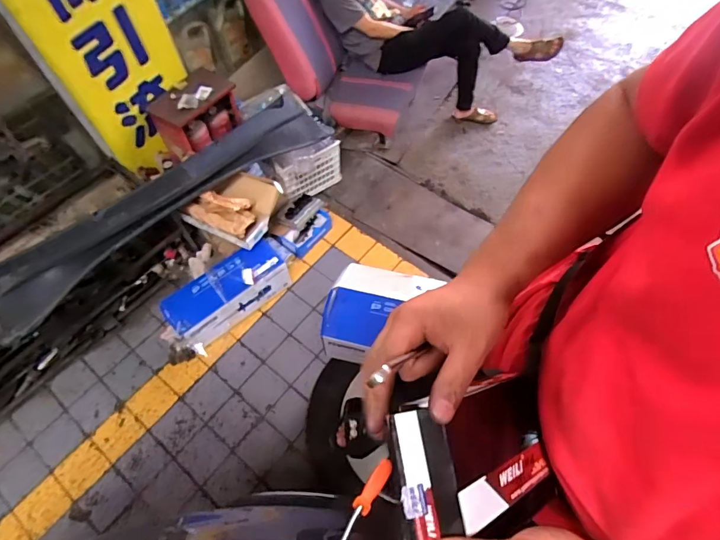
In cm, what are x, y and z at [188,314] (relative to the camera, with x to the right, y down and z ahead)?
(-65.4, 17.1, 158.6)

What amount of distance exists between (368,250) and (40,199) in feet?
4.491

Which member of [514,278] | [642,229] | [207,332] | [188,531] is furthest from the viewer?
[207,332]

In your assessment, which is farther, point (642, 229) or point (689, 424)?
point (642, 229)

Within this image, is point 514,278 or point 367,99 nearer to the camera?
point 514,278

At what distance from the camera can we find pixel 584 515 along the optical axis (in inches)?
13.08

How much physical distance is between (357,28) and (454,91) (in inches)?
29.75

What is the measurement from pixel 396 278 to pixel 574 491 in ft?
3.787

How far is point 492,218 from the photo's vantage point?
6.783 feet

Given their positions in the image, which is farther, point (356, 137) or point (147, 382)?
point (356, 137)

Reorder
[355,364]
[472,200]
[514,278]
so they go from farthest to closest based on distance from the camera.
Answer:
1. [472,200]
2. [355,364]
3. [514,278]

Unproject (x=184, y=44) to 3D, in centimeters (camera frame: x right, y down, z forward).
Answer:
(-78.8, -101.7, 187.4)

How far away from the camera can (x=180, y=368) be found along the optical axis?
1.675 metres

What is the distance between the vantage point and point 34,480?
4.855ft

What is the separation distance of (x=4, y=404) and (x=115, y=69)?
52.83 inches

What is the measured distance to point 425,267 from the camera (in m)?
1.917

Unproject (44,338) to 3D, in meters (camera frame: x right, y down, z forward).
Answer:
(-1.249, 0.272, 1.649)

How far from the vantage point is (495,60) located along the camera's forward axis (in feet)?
8.166

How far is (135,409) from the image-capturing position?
1.598 m

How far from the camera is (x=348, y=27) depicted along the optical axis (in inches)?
80.07

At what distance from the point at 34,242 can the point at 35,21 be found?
832 mm

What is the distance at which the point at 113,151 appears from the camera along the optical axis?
1744 millimetres

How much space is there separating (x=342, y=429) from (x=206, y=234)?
1.118m
